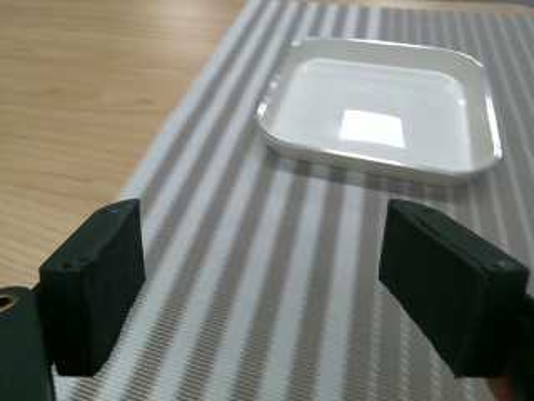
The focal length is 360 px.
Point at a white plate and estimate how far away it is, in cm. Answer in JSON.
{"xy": [377, 107], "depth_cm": 27.9}
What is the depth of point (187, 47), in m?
0.364
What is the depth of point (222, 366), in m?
0.165
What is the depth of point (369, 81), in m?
0.303
